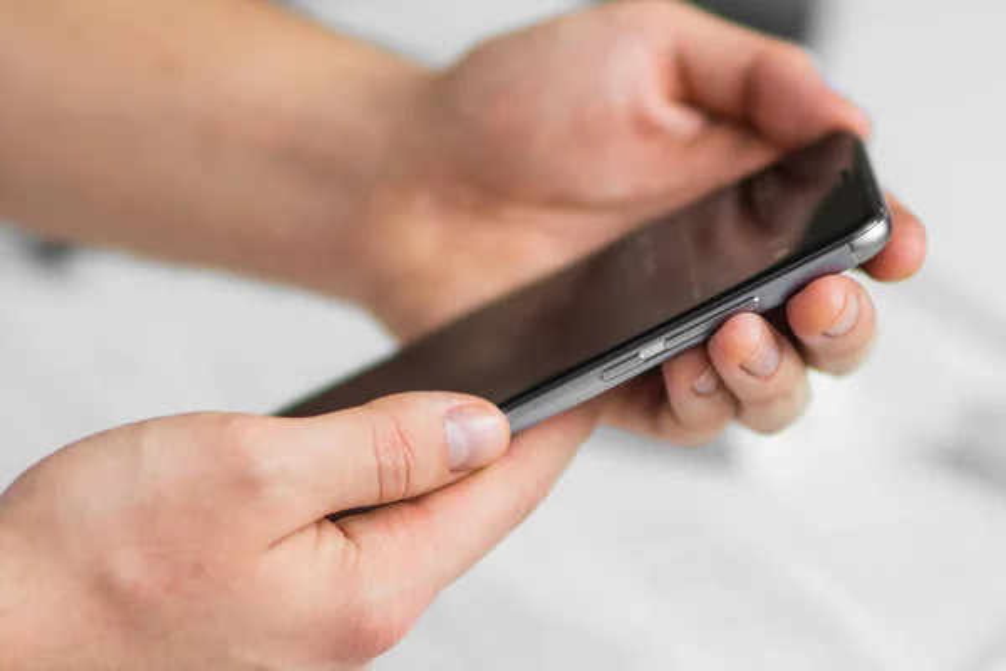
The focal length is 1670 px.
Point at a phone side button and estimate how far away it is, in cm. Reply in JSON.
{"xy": [710, 324], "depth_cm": 32.2}
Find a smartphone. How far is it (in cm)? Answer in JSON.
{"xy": [646, 291], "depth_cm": 35.1}
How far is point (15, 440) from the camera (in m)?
0.459
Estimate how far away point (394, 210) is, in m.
0.448
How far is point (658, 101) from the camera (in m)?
0.420
